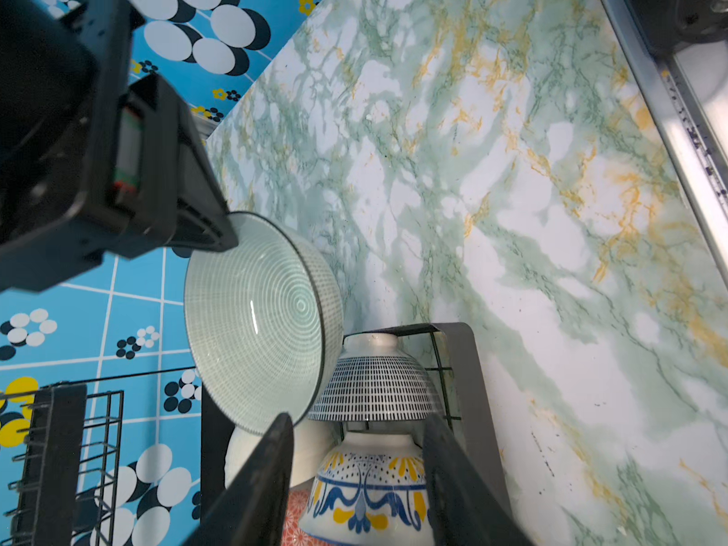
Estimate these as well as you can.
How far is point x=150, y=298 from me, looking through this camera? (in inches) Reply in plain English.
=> Point x=150, y=298 has a depth from the camera of 23.7 inches.
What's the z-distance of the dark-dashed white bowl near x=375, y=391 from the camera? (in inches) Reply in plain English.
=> The dark-dashed white bowl near x=375, y=391 sits 8.4 inches from the camera.
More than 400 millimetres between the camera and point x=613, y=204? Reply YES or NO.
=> NO
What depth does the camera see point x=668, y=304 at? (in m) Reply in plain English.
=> The range from the camera to point x=668, y=304 is 0.199 metres.
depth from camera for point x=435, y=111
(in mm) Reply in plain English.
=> Along the camera's viewing axis, point x=435, y=111 is 310 millimetres out.
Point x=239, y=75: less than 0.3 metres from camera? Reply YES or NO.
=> NO
